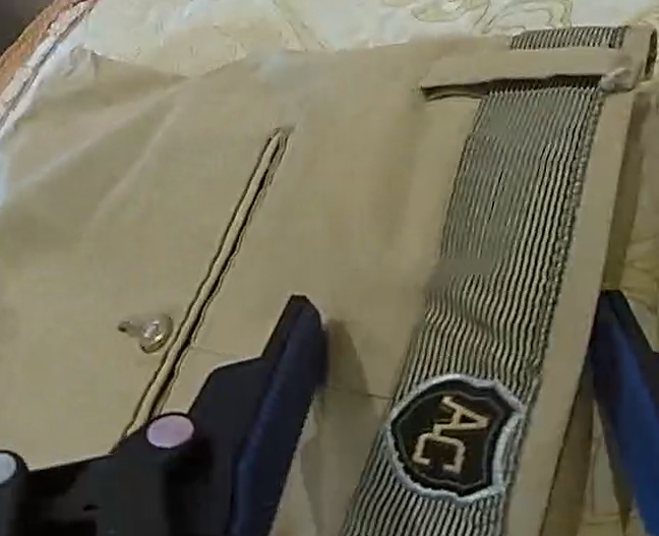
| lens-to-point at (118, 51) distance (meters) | 0.390 |
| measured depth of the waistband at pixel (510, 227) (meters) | 0.116 |
